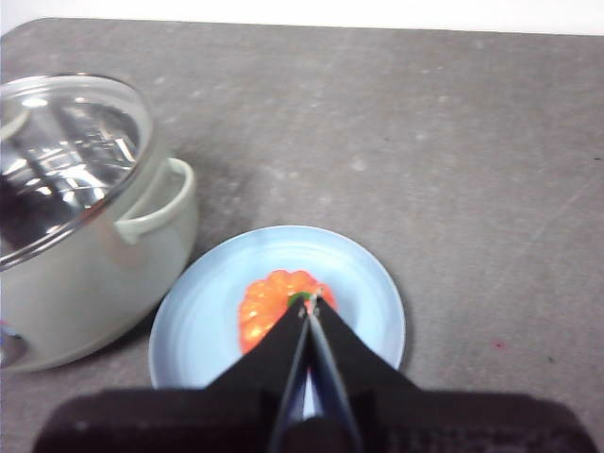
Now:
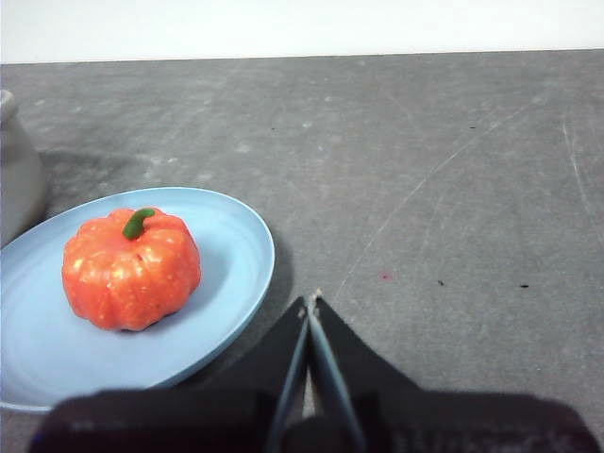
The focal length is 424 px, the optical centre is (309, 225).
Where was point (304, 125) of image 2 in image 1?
[418, 136]
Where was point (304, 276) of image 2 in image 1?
[424, 334]
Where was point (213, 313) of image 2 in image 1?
hidden
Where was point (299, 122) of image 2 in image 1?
[413, 131]
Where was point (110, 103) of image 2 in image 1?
[226, 88]
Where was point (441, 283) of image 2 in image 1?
[551, 360]
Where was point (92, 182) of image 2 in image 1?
[226, 195]
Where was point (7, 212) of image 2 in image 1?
[179, 253]
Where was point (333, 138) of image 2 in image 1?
[448, 159]
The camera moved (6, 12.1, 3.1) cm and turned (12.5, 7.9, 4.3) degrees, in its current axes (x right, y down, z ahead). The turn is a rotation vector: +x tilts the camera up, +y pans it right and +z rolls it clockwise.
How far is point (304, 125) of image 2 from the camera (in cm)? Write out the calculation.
Same point in image 1: (418, 136)
Lens distortion: small
Without the rotation = (418, 136) rotated by (-12.5, -7.9, -4.3) degrees = (352, 225)
Shift in y = 225 − 125 = 100 px
Pixels from centre = 225 − 225 = 0 px
Depth = (focal length × move down − pixels from centre × move ahead) / shift = (424 × 12.1 − 0 × 3.1) / 100 = (5130.4 − 0) / 100 = 5130.4 / 100 = 51.3 cm
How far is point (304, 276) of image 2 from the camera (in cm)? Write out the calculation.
Same point in image 1: (424, 334)
Lens distortion: small
Without the rotation = (424, 334) rotated by (-12.5, -7.9, -4.3) degrees = (381, 428)
Shift in y = 428 − 276 = 152 px
Pixels from centre = 428 − 225 = 203 px
Depth = (focal length × move down − pixels from centre × move ahead) / shift = (424 × 12.1 − 203 × 3.1) / 152 = (5130.4 − 629.3) / 152 = 4501.1 / 152 = 29.6 cm
